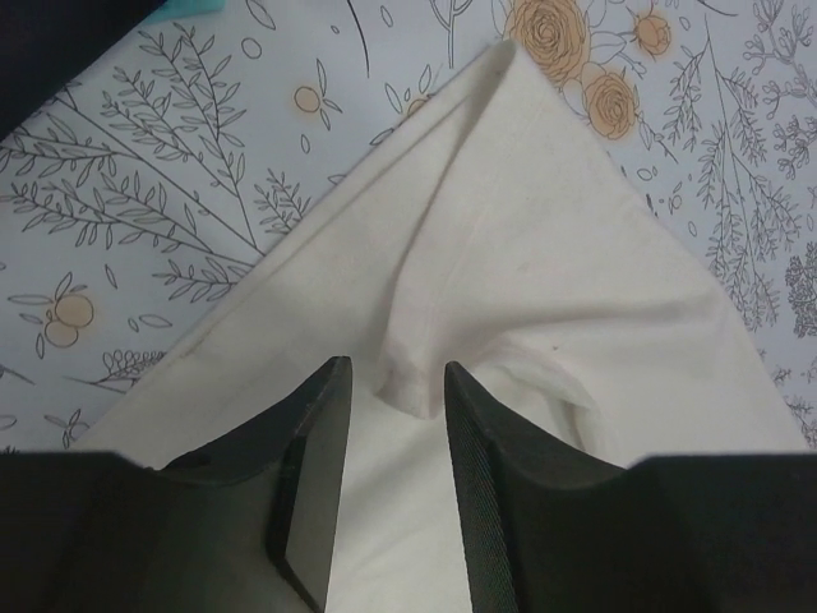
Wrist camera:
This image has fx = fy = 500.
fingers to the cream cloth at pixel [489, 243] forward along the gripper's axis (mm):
60
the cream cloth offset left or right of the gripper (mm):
right 36
